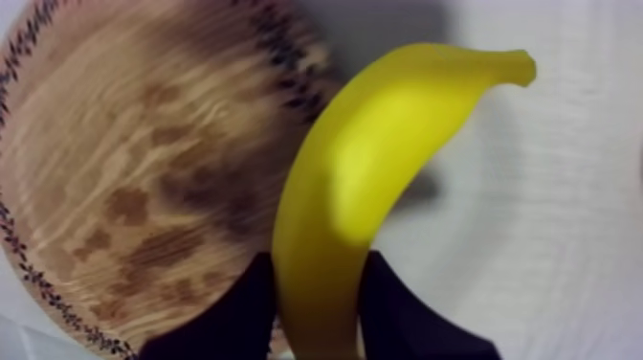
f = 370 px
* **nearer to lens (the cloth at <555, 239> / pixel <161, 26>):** Pixel <161, 26>.
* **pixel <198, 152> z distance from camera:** 208 millimetres.
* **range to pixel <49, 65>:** 192 millimetres.
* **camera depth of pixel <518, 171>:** 215 millimetres.
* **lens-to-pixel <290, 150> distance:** 203 millimetres.
